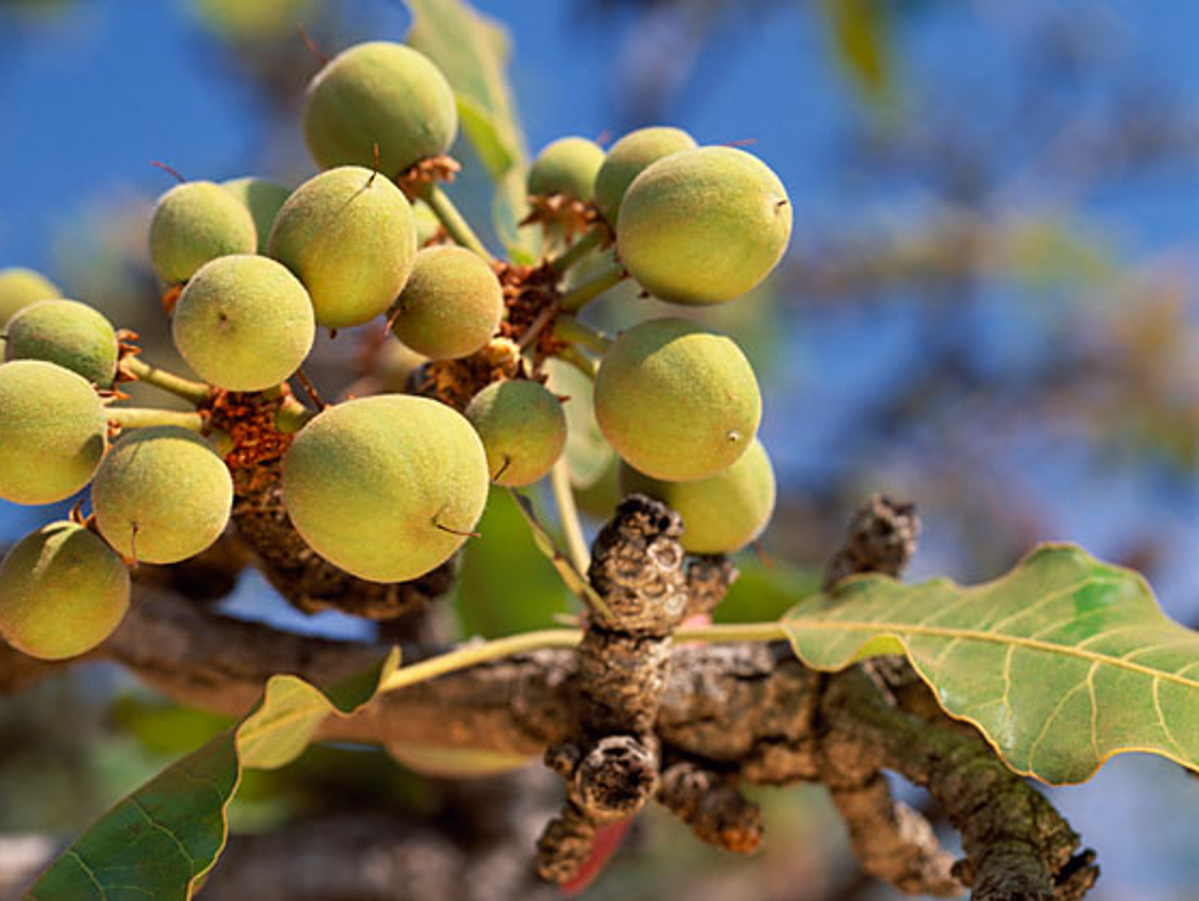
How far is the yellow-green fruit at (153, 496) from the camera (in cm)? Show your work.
Opposite edges: (90, 496), (233, 496)
True span ≈ 2.3 cm
Apparent span = 233 - 90 = 143 px
Focal length ≈ 3300 px
Depth = focal length × true span / apparent span = 3300 × 2.3 / 143 = 53.1 cm
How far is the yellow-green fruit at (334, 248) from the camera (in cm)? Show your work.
Opposite edges: (343, 166), (343, 328)
True span ≈ 2.7 cm
Apparent span = 328 - 166 = 162 px
Depth = focal length × true span / apparent span = 3300 × 2.7 / 162 = 55.0 cm
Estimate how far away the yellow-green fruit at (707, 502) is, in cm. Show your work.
Opposite edges: (620, 489), (776, 489)
True span ≈ 2.8 cm
Apparent span = 776 - 620 = 156 px
Depth = focal length × true span / apparent span = 3300 × 2.8 / 156 = 59.2 cm
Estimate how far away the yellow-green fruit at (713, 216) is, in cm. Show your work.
Opposite edges: (614, 226), (792, 226)
True span ≈ 3.0 cm
Apparent span = 792 - 614 = 178 px
Depth = focal length × true span / apparent span = 3300 × 3.0 / 178 = 55.6 cm
